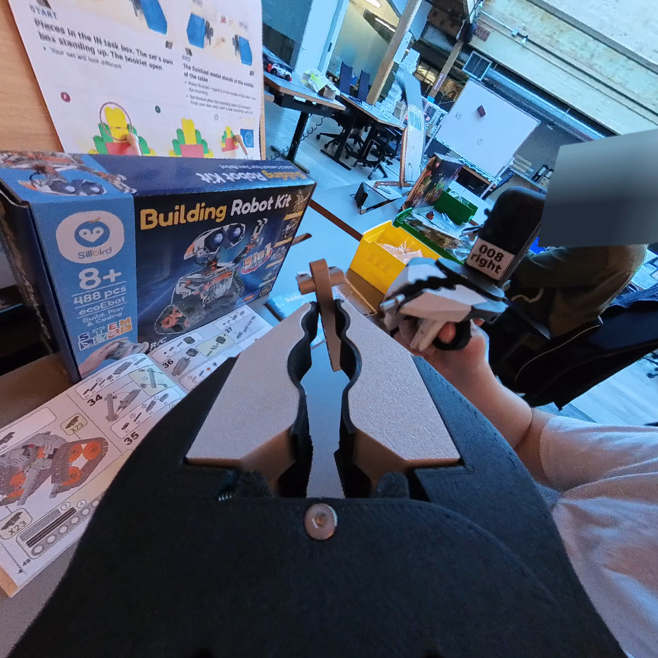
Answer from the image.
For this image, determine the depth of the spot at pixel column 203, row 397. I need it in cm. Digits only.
8

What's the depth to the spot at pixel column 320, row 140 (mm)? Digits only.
4635

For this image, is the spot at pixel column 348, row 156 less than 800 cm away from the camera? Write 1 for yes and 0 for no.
1

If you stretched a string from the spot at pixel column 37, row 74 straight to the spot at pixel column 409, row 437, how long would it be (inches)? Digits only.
14

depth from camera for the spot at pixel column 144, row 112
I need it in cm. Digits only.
28

